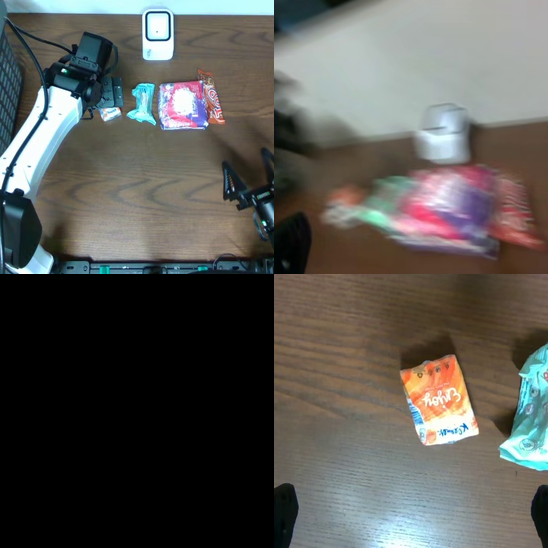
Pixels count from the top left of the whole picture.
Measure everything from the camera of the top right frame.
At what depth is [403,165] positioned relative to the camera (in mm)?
578

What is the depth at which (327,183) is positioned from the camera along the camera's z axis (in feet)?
2.04

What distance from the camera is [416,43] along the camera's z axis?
59.2 centimetres

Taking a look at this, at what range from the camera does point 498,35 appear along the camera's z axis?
1.654 feet

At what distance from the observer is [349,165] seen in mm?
677

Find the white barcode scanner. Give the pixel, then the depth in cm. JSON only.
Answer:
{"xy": [442, 132], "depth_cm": 50.9}

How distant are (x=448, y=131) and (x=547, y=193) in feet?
0.73

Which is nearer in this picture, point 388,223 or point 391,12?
point 388,223

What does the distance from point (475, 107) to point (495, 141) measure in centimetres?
10.5

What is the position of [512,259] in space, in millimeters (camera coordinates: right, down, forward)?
(119, 144, 281)

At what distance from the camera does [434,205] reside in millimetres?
323

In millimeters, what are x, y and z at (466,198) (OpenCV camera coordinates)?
(72, 80, 319)

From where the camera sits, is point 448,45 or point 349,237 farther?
point 448,45

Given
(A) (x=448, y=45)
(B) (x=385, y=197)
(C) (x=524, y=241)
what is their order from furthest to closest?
1. (A) (x=448, y=45)
2. (B) (x=385, y=197)
3. (C) (x=524, y=241)

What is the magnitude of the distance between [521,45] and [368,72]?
1.306ft

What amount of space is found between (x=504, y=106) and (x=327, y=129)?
0.59 meters

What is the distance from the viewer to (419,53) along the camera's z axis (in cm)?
60.0

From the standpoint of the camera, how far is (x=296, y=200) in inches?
23.33
